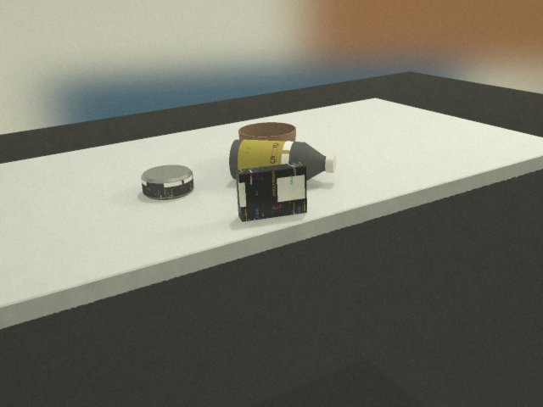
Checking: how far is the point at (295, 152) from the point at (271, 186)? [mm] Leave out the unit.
137
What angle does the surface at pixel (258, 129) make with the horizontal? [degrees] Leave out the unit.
86
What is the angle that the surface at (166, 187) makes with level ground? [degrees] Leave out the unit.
90
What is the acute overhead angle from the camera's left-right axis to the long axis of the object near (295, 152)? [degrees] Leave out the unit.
16
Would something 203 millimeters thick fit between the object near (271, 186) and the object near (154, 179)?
No.
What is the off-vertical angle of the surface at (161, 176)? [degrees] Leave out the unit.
88
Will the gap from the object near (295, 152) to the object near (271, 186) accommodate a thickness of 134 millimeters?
No.
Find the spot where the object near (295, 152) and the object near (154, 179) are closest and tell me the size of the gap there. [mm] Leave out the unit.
63
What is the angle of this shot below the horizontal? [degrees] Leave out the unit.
22
